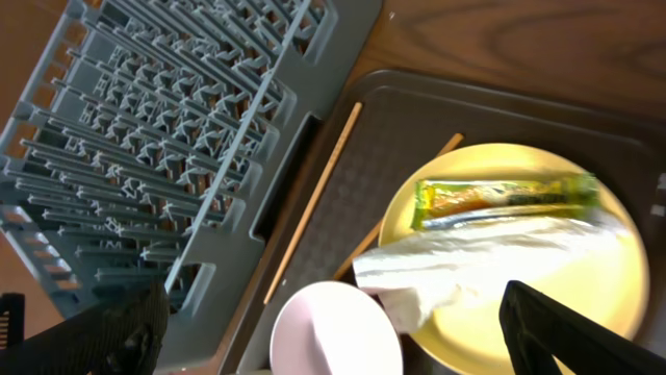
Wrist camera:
* **sensor-to-wrapper at 504,198 distance (millimetres):** 270
* **fingertip plane to the napkin at 469,259 (millimetres):** 158
* **the napkin at 469,259 lateral offset from the jaws (millimetres; use signs: + is right):** +115
* **the wrapper at 504,198 offset left or right of the fingertips (millimetres; positive means right):** +139
